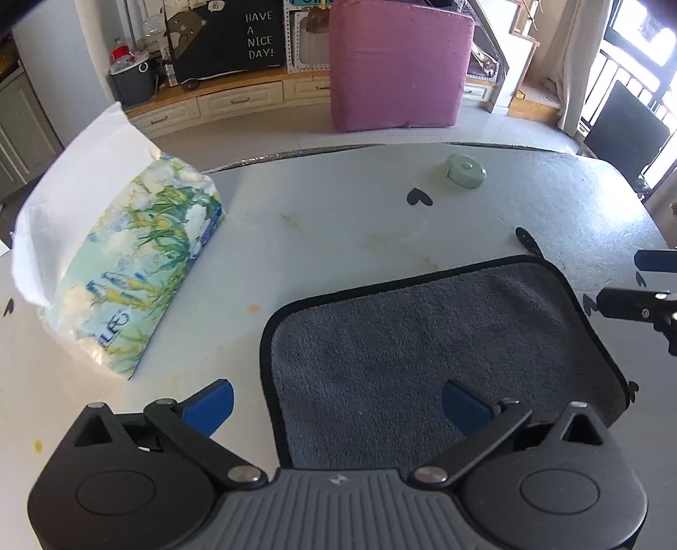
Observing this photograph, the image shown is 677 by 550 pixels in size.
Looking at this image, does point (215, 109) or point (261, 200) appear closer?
point (261, 200)

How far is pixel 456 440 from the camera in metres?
0.196

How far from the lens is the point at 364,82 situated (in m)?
1.233

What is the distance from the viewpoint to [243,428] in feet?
0.675

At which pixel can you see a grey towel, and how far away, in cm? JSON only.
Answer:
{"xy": [423, 338], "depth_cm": 23.2}

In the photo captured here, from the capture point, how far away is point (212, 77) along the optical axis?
1300 millimetres

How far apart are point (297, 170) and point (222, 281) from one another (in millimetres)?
149

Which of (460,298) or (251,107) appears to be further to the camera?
(251,107)

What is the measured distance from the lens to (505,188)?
325mm

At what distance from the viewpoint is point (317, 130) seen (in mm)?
1466

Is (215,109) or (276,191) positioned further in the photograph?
(215,109)

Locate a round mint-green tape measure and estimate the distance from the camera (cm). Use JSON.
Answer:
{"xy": [465, 170], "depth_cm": 31.3}

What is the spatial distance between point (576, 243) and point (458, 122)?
1786mm

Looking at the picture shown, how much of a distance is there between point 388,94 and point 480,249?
146.4 centimetres

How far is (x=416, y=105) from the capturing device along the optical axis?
1.411 m

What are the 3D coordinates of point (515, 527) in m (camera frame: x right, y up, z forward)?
(0.032, -0.040, 0.040)

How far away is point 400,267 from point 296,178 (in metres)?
0.144

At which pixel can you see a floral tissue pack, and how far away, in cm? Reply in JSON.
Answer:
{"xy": [140, 262], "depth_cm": 19.1}

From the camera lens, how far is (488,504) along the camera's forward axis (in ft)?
0.156

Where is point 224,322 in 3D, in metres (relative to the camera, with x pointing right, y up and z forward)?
(-0.089, -0.011, 0.239)
